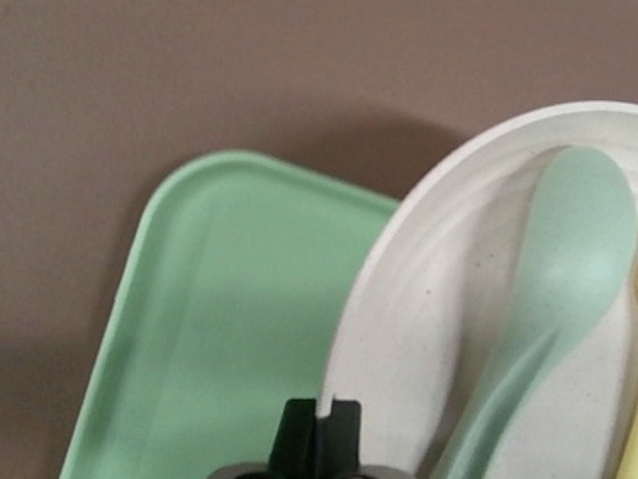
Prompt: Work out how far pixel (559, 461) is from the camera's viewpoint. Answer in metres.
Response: 0.186

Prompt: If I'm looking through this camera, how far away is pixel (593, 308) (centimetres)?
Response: 17.9

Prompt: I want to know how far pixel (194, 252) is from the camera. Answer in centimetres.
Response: 24.0

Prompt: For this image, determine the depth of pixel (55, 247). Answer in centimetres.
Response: 23.1

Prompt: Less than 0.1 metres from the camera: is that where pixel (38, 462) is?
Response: No.

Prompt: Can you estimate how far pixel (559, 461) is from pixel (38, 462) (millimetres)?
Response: 171

